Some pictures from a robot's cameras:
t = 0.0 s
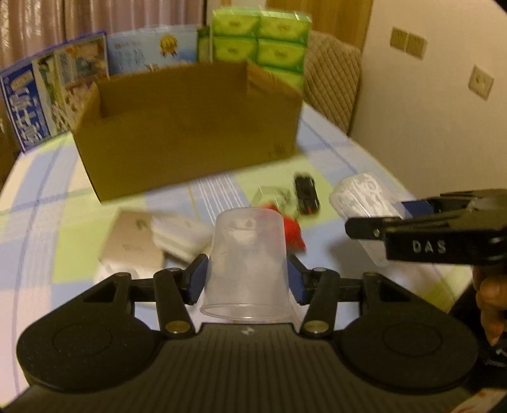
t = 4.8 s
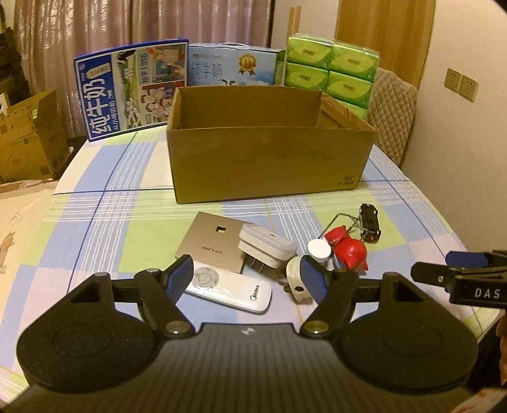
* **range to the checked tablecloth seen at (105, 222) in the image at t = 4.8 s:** 32 centimetres
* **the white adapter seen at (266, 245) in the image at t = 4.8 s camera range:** 25 centimetres
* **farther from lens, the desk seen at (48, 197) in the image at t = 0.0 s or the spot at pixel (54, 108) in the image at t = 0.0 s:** the spot at pixel (54, 108) in the image at t = 0.0 s
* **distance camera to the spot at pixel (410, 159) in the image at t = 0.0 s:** 78 centimetres
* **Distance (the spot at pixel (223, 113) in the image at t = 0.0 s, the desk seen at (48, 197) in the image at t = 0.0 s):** 34 centimetres
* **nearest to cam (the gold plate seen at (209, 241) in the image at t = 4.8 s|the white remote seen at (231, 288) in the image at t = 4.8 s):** the white remote
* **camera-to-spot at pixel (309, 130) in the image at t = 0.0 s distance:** 51 centimetres
